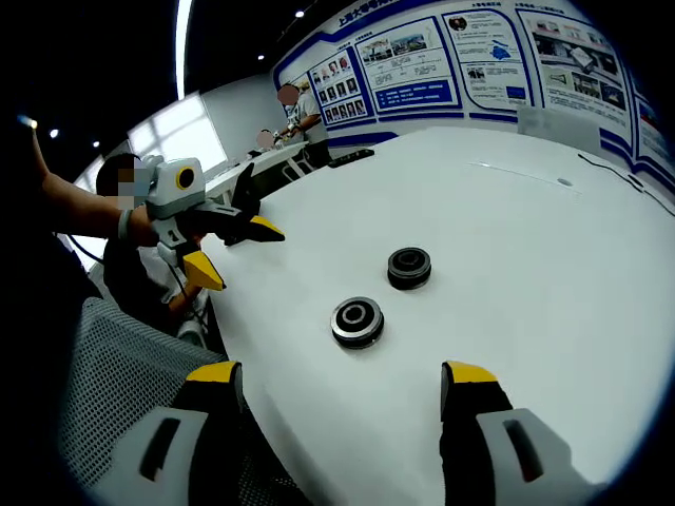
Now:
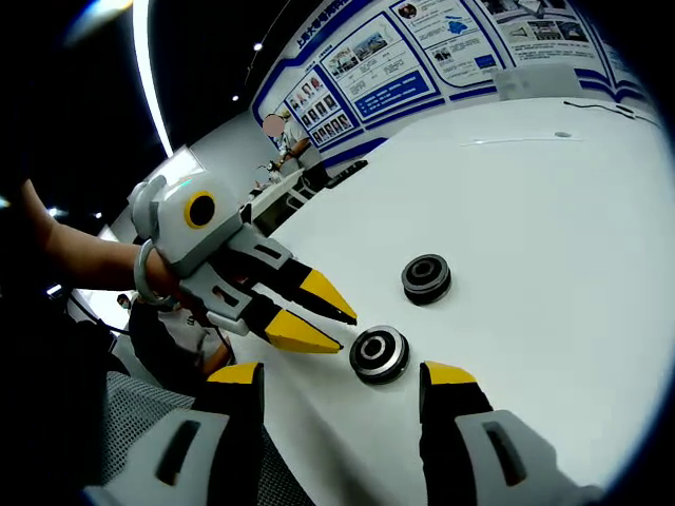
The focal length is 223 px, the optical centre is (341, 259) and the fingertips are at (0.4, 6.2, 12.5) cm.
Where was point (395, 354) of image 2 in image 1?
[372, 324]
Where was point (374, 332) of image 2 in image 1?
[358, 301]
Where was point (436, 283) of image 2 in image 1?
[417, 272]
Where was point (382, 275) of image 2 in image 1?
[366, 257]
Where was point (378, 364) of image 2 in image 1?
[355, 328]
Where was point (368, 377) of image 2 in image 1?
[345, 339]
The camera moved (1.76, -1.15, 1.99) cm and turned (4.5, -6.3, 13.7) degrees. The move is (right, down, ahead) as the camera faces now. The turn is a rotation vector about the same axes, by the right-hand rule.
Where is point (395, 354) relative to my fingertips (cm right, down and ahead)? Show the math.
Match in image 1: (372, 324)
Lens distortion: too large to triangulate
Depth by eye ~ 13.4 cm
Right of the camera ~ 3.5 cm
Down from the camera ~ 6.2 cm
From the fingertips = (right, down, depth) - fingertips = (3.5, 6.2, 13.4) - (0.4, 6.2, 12.5) = (3.1, 0.0, 0.9) cm
Between the fingers? maybe
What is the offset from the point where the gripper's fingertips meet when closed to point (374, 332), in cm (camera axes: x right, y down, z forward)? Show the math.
Match in image 1: (358, 301)
Lens distortion: too large to triangulate
Depth by eye ~ 15.6 cm
Right of the camera ~ 2.4 cm
Down from the camera ~ 5.3 cm
From the fingertips = (right, down, depth) - fingertips = (2.4, 5.3, 15.6) - (0.4, 6.2, 12.5) = (2.0, -0.9, 3.1) cm
Between the fingers? no
